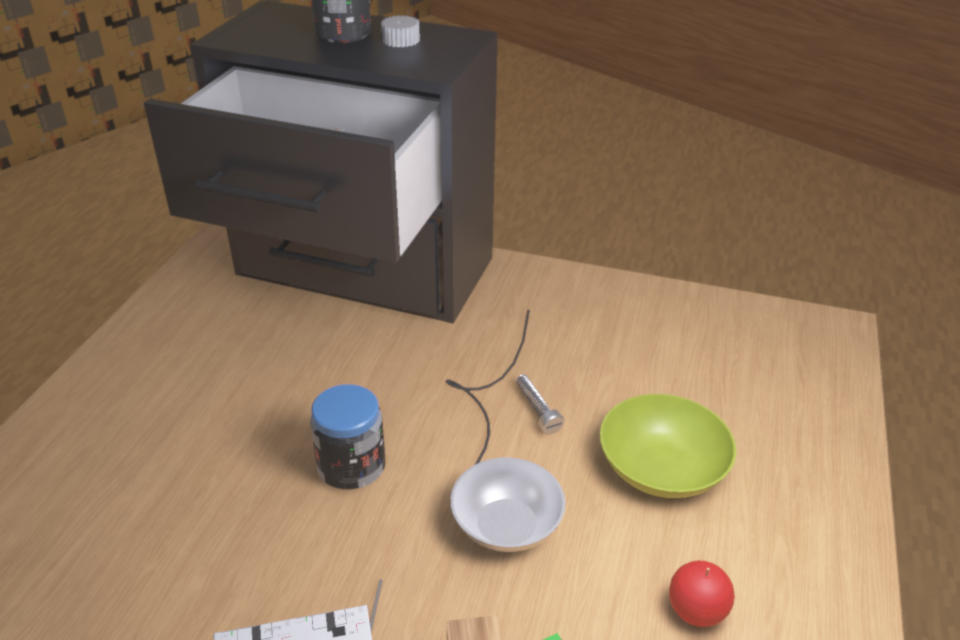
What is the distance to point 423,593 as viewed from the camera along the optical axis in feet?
2.947

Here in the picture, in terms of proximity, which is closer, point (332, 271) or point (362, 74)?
point (362, 74)

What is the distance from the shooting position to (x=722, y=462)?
100.7 cm

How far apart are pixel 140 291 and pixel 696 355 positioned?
0.791m

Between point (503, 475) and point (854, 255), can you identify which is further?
point (854, 255)

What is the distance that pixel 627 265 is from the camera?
2.539 metres

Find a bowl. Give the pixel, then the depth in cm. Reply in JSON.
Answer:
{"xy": [507, 504], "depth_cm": 98.4}

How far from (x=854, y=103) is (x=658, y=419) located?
2304 millimetres

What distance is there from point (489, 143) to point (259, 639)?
0.712 m

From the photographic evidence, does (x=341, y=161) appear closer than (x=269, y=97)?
Yes

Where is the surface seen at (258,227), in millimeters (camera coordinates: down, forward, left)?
(-111, 1070, 266)

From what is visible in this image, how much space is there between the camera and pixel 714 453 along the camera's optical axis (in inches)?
40.44

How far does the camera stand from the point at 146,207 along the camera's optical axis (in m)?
2.756

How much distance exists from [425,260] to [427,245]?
0.081 ft

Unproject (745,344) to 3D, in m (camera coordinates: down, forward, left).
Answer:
(0.033, 1.211, -0.360)

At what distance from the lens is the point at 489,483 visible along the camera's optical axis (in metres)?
0.990

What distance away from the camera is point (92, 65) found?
300.5 centimetres

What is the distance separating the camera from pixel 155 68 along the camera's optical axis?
3.183 meters
